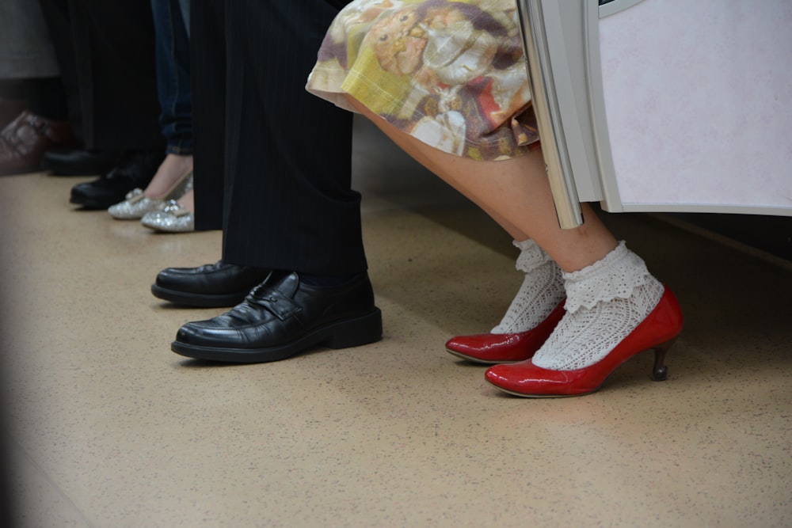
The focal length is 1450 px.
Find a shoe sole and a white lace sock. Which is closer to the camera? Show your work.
Shoe sole: at (302, 344), depth ≈ 188.6 cm
White lace sock: at (599, 309), depth ≈ 170.5 cm
Depths: 170.5 < 188.6
Answer: white lace sock
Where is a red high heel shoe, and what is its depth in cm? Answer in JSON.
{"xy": [599, 371], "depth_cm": 171.1}
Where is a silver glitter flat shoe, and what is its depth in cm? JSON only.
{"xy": [146, 203], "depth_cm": 264.1}
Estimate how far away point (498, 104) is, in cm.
164.9
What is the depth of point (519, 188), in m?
1.676
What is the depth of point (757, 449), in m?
1.584
